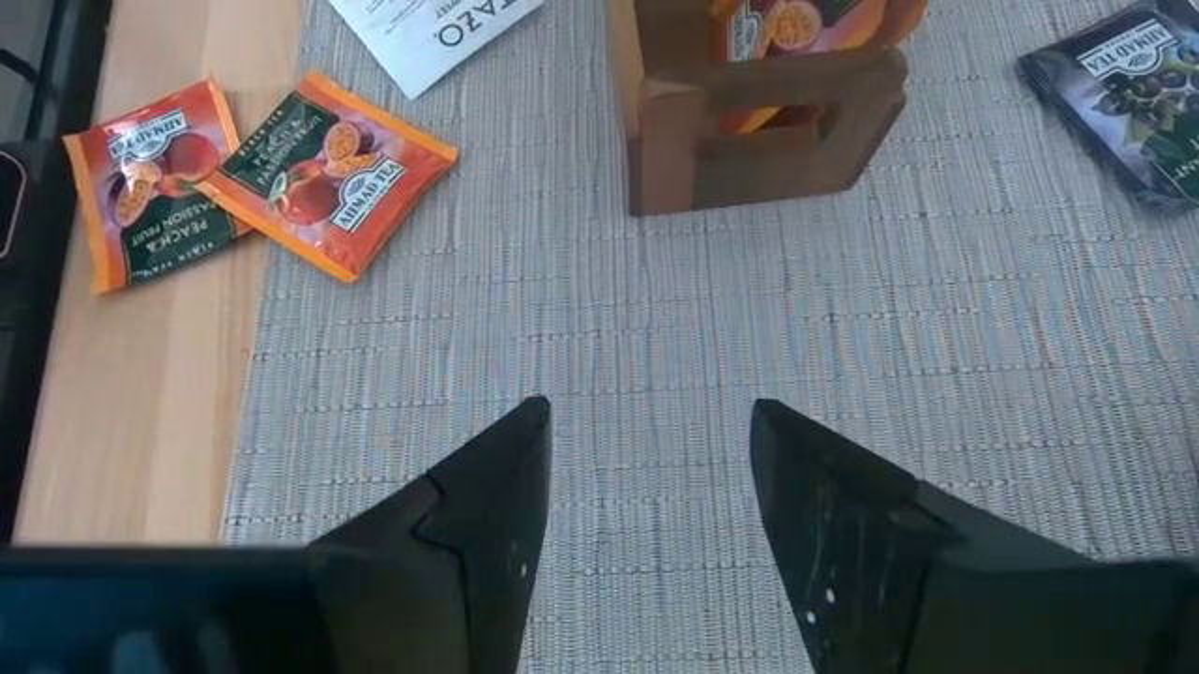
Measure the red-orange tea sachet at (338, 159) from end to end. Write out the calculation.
Actual size ≈ 6.5 cm
Endpoints: (273, 239), (381, 109)
Apparent size = √((381 - 273)² + (239 - 109)²) = 169 px
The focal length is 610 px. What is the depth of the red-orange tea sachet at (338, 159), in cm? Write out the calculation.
Depth = focal length × actual size / apparent size = 610 × 6.5 / 169 = 23.5 cm
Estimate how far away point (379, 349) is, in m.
0.208
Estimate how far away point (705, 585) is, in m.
0.178
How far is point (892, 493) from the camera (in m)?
0.071
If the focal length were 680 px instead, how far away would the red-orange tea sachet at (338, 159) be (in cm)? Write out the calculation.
Depth = focal length × actual size / apparent size = 680 × 6.5 / 169 = 26.2 cm
